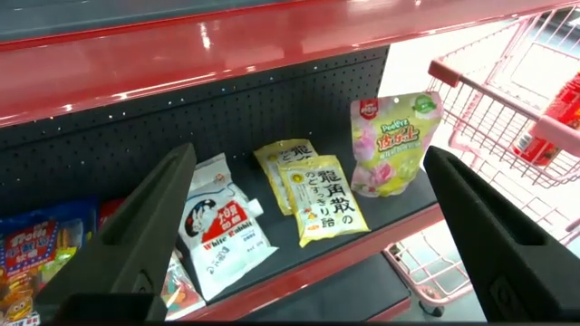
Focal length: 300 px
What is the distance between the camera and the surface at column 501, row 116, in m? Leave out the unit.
0.519
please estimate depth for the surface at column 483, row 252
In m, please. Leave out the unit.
0.091
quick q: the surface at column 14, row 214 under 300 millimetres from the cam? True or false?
False
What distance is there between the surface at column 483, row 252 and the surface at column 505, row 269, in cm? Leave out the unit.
1.0
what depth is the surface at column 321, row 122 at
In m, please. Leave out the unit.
0.711
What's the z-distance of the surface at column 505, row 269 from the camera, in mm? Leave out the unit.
81
